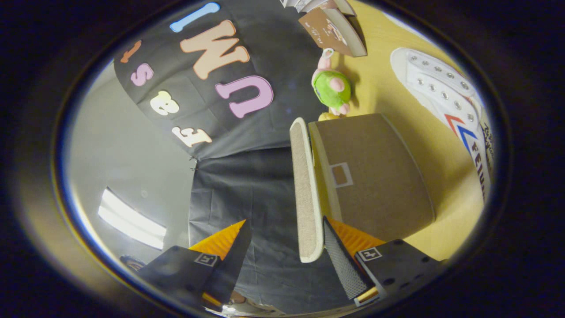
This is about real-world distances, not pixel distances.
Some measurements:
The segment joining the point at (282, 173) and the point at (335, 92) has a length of 0.768 metres.
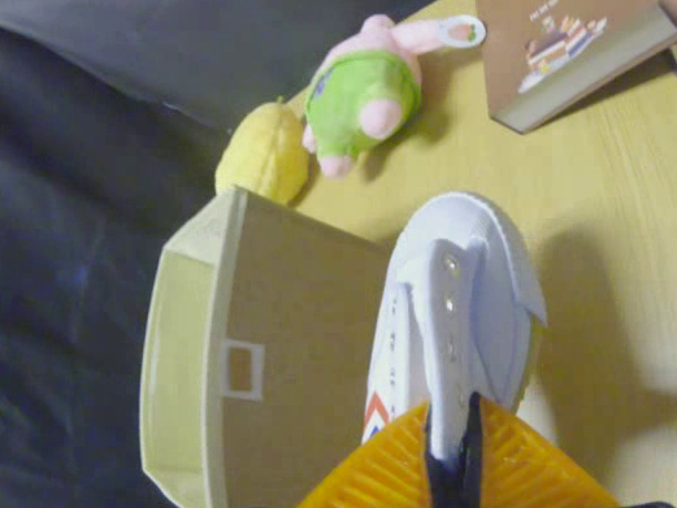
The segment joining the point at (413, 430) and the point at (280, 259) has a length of 0.200 metres.
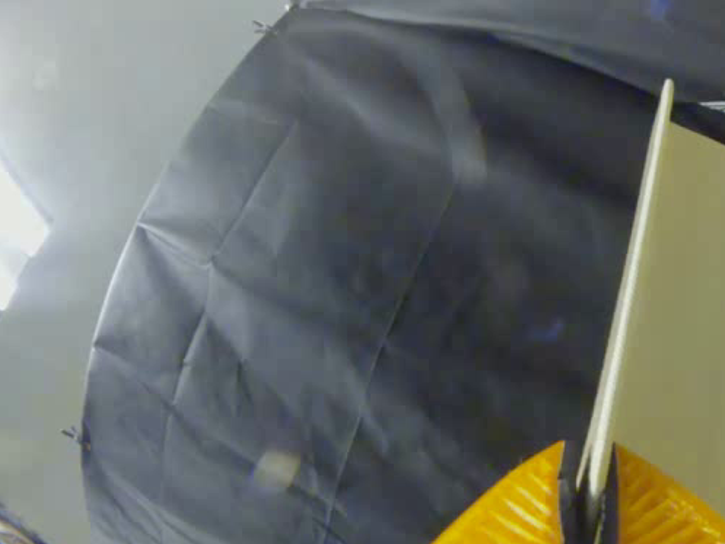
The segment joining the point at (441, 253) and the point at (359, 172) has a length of 0.244 metres.
